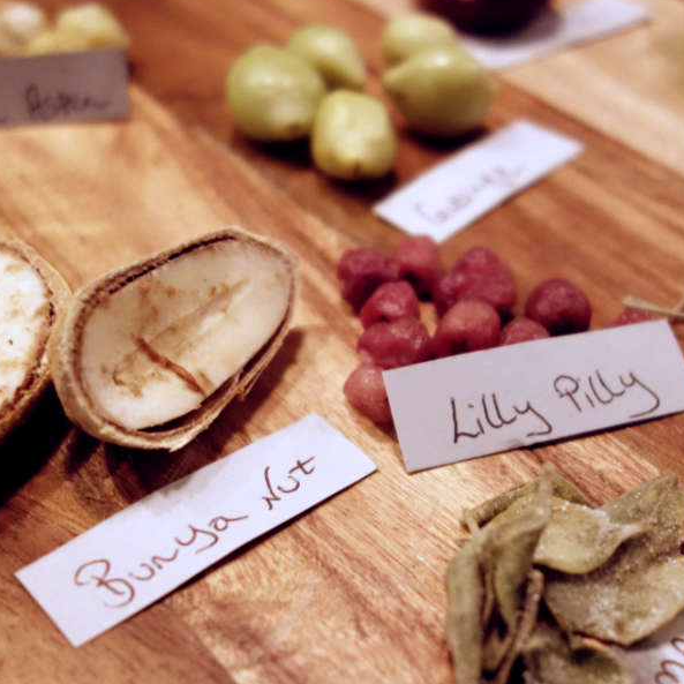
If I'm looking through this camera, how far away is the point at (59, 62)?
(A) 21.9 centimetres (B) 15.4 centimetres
(A) 21.9 centimetres
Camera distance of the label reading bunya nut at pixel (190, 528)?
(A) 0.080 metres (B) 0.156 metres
(B) 0.156 metres
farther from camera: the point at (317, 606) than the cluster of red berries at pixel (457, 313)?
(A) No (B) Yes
(A) No
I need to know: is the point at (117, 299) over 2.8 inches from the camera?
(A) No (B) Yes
(B) Yes
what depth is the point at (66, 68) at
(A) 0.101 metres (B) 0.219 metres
(B) 0.219 metres
